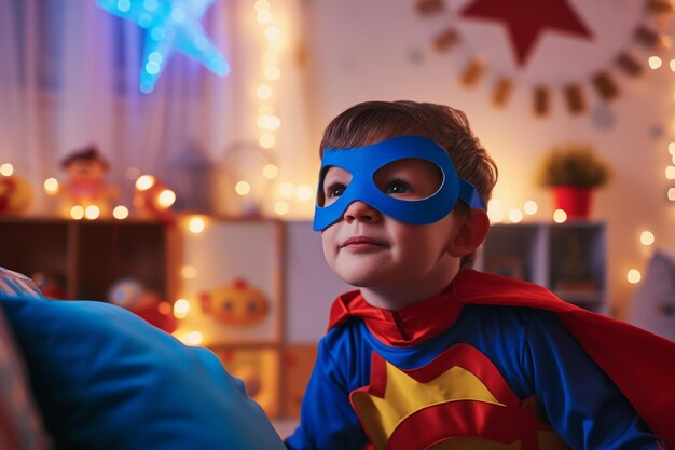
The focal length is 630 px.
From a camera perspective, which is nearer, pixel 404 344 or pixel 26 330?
pixel 26 330

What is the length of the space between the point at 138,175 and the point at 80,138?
1.01 feet

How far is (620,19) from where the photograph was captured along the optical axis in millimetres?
3355

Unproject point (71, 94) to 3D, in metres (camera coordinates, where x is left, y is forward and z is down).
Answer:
(1.22, 2.90, -0.60)

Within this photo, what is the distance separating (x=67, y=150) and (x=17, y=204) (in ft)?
1.40

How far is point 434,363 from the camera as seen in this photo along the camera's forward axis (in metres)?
0.90

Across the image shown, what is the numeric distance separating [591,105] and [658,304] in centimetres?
172

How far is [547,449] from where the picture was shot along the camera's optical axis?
2.87 feet

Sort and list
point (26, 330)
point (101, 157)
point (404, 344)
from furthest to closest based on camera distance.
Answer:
point (101, 157) > point (404, 344) > point (26, 330)

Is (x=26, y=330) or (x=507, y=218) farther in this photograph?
(x=507, y=218)

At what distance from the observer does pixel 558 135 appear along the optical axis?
335cm

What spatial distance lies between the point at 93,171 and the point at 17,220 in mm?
360

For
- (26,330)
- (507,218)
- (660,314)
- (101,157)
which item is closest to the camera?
(26,330)

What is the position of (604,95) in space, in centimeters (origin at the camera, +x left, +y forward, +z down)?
(-142, 335, -69)

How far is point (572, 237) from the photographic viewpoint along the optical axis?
9.92ft

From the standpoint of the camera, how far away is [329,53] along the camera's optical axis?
3.21 meters

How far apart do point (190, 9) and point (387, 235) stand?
96.3 inches

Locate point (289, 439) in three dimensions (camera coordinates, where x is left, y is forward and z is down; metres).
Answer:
(0.08, 1.00, 0.34)

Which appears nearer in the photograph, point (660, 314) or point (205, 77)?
point (660, 314)

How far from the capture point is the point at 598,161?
3.17 meters

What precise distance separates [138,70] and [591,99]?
91.3 inches

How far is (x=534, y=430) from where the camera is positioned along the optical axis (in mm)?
867

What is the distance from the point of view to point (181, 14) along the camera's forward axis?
9.62ft
